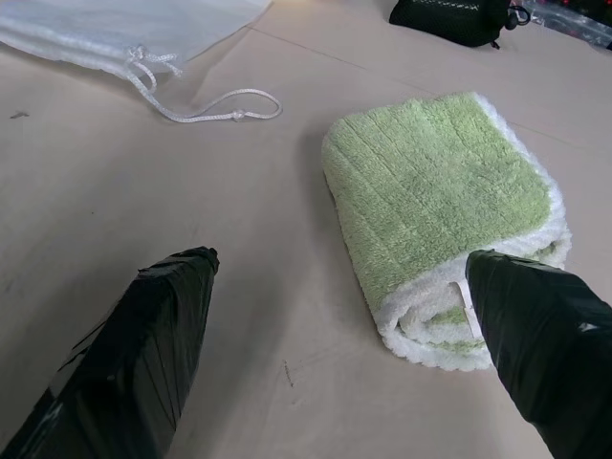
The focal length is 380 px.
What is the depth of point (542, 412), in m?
0.070
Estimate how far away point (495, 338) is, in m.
0.087
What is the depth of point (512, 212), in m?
0.163
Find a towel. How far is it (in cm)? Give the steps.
Position in the image: (434, 182)
Endpoints: (352, 261), (562, 198)
Size in the image = sqrt((562 - 352)**2 + (261 - 198)**2) = 219 px
True size ~ 9.9 cm
Depth = focal length * true size / size in the image = 380 * 9.9 / 219 = 17.2 cm
